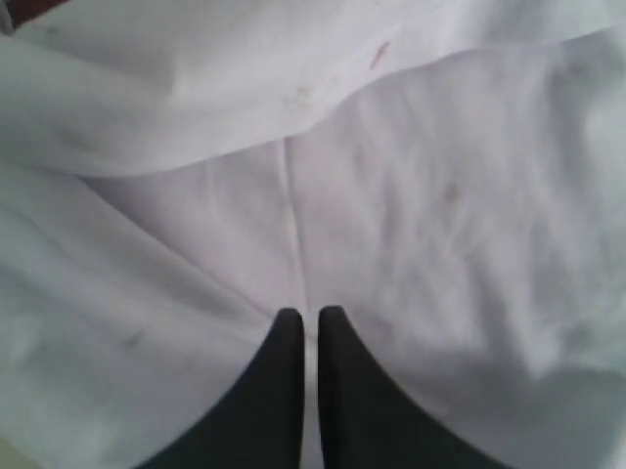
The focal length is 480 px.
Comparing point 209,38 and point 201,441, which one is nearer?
point 201,441

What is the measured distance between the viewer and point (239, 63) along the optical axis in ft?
0.535

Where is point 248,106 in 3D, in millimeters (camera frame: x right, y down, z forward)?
(-22, -38, 170)

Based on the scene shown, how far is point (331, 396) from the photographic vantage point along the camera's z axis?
83 millimetres

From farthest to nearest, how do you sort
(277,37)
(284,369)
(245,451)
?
1. (277,37)
2. (284,369)
3. (245,451)

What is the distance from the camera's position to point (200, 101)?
0.169 m

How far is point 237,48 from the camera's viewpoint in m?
0.163

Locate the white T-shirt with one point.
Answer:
(440, 195)

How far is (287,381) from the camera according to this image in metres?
0.082

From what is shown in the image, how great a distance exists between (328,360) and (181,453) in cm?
3.6

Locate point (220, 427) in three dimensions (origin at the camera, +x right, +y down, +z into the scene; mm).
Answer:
(-13, 30, 69)

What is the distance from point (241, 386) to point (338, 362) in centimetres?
1.9

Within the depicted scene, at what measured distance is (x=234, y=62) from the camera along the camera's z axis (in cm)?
16.3

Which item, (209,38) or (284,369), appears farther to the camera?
(209,38)

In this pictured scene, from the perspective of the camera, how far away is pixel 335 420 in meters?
0.075

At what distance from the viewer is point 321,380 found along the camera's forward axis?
0.097 metres

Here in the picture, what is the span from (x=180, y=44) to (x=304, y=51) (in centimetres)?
4.3

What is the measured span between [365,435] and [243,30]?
0.136 meters
